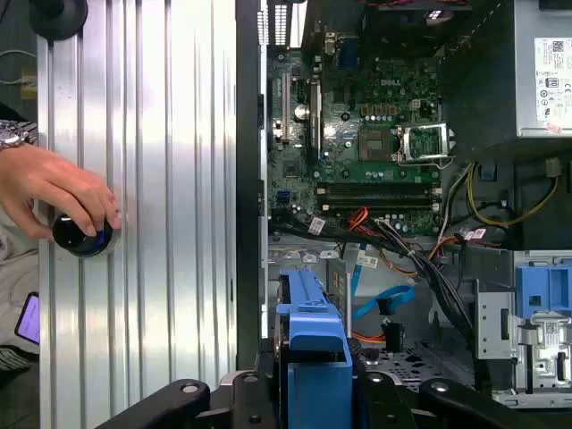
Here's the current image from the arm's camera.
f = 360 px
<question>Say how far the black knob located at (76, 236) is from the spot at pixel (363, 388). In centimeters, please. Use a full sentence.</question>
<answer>The vector from the black knob located at (76, 236) to the spot at pixel (363, 388) has a length of 42.3 cm.</answer>
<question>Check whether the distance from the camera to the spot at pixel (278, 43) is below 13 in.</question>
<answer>No.</answer>
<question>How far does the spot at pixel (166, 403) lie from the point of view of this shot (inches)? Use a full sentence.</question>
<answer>The spot at pixel (166, 403) has a depth from the camera of 3.9 in.</answer>
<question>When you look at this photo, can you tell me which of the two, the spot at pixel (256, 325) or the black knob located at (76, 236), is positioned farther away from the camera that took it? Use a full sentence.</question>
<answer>When the spot at pixel (256, 325) and the black knob located at (76, 236) are compared by camera distance, the farther is the black knob located at (76, 236).</answer>
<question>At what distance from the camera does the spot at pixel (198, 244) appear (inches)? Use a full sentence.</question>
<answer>The z-distance from the camera to the spot at pixel (198, 244) is 18.9 in.</answer>
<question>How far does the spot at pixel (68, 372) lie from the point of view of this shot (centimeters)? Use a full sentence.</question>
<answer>The range from the camera to the spot at pixel (68, 372) is 47.2 cm.</answer>
